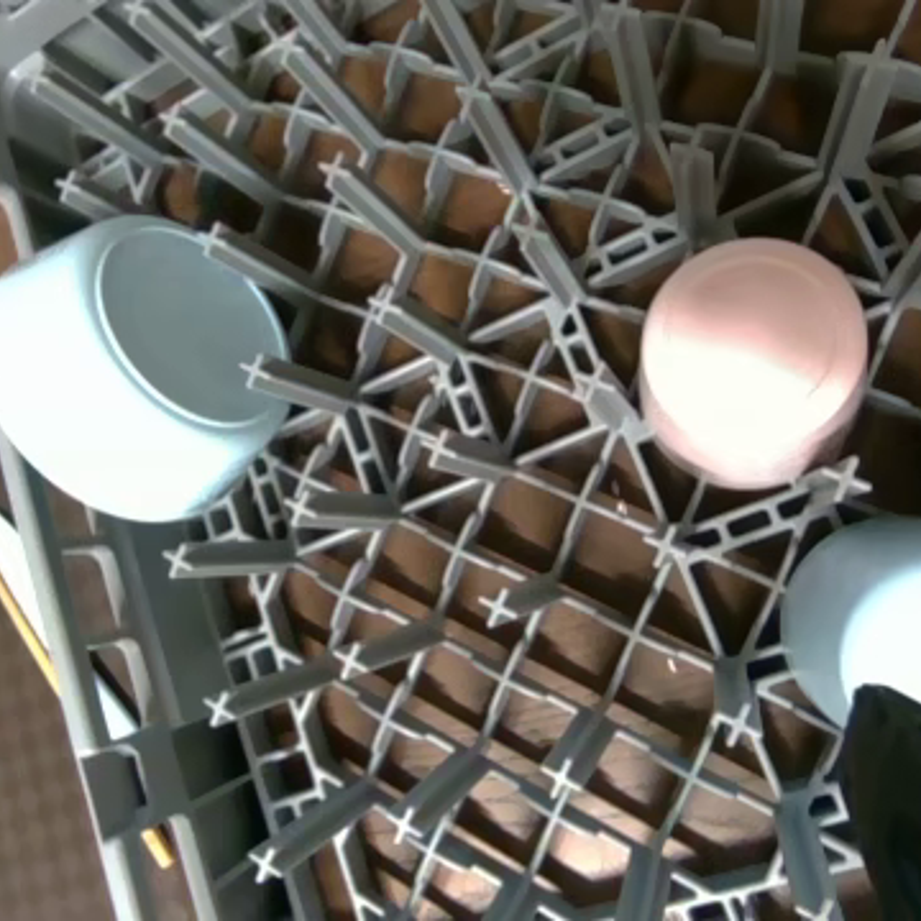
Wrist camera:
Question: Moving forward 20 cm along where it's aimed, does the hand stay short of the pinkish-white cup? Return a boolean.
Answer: False

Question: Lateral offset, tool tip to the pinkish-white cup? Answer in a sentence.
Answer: That's 8.8 cm to the right.

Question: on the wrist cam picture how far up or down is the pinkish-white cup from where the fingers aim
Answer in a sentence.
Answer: Jog 1.0 cm up.

